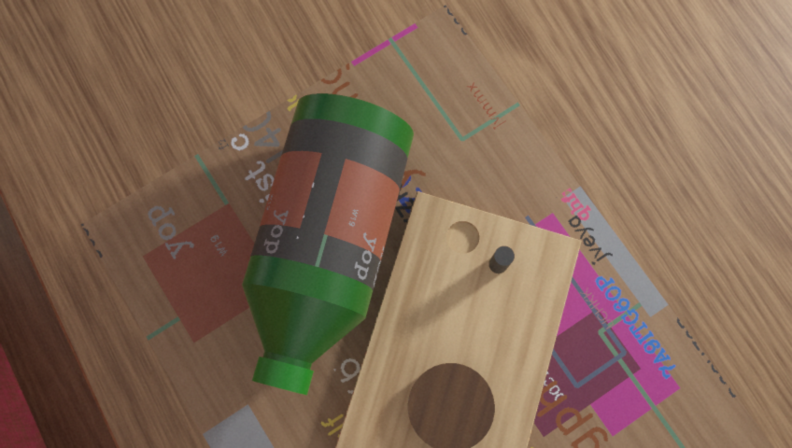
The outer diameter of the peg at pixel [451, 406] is 0.05 meters.
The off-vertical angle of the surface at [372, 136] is 64 degrees.
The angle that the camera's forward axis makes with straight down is 13 degrees.
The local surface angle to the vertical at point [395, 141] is 37 degrees.
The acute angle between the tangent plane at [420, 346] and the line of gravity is 90 degrees.
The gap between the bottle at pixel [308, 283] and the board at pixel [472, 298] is 0.01 meters.
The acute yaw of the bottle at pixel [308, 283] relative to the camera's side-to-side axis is 76 degrees.
